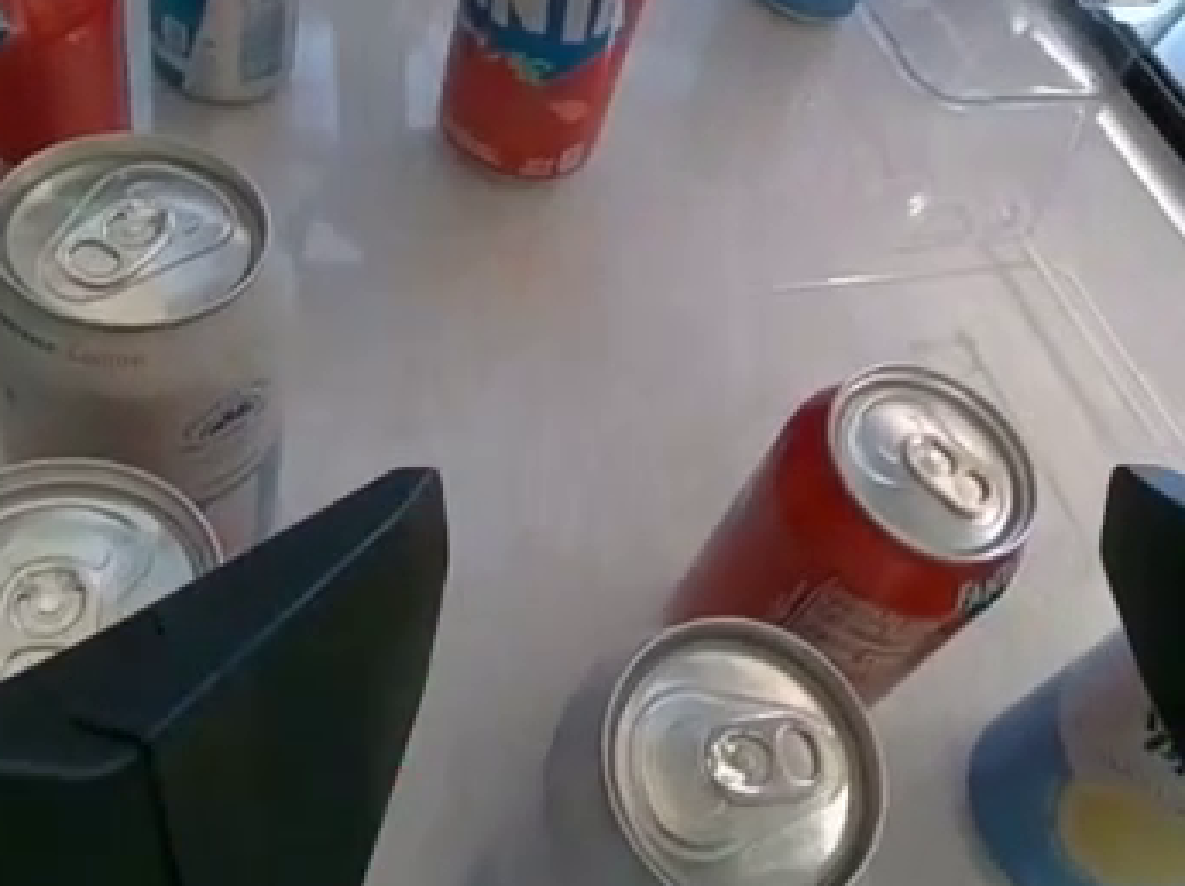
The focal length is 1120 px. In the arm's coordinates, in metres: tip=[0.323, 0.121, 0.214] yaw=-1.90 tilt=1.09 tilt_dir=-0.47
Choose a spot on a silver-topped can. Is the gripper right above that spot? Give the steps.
Silver-topped can: at (736, 757)
Where the gripper would land: (556, 851)
Offset right in the image ≈ 0.030 m
Offset up in the image ≈ 0.017 m
Image right, in the arm's axes = (cos(yaw), sin(yaw)) = (cos(-1.90), sin(-1.90)) = (-0.323, -0.946)
Image up, in the arm's axes = (-sin(yaw), cos(yaw)) = (0.946, -0.323)
Move = offset right × image right + offset up × image up = 0.030 × (-0.323, -0.946) + 0.017 × (0.946, -0.323) = (0.006, -0.034) m
New position = tip + move = (0.323, 0.121) + (0.006, -0.034) = (0.329, 0.087) m
Distance to move = √(0.006² + (-0.034)²) = 0.035 m
Lined up (within 0.02 m)? 0.035 ≥ 0.02, so no
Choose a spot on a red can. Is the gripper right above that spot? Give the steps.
Red can: at (887, 527)
Where the gripper would land: (556, 851)
Offset right in the image ≈ 0.067 m
Offset up in the image ≈ 0.071 m
Image right, in the arm's axes = (cos(yaw), sin(yaw)) = (cos(-1.90), sin(-1.90)) = (-0.323, -0.946)
Image up, in the arm's axes = (-sin(yaw), cos(yaw)) = (0.946, -0.323)
Move = offset right × image right + offset up × image up = 0.067 × (-0.323, -0.946) + 0.071 × (0.946, -0.323) = (0.046, -0.086) m
New position = tip + move = (0.323, 0.121) + (0.046, -0.086) = (0.369, 0.035) m
Distance to move = √(0.046² + (-0.086)²) = 0.098 m
Lined up (within 0.02 m)? 0.098 ≥ 0.02, so no
